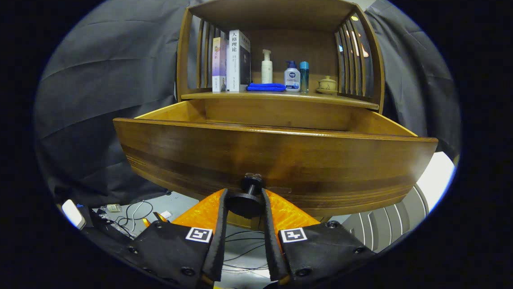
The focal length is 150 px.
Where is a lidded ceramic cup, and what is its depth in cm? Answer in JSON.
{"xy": [327, 85], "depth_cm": 47.2}
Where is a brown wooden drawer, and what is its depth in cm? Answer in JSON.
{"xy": [271, 158], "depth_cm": 13.9}
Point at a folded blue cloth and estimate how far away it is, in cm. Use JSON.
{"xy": [266, 86], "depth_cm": 49.2}
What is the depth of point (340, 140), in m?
0.114
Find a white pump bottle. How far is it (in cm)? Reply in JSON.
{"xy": [266, 67], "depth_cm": 51.9}
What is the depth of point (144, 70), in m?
0.691
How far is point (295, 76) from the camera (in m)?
0.492
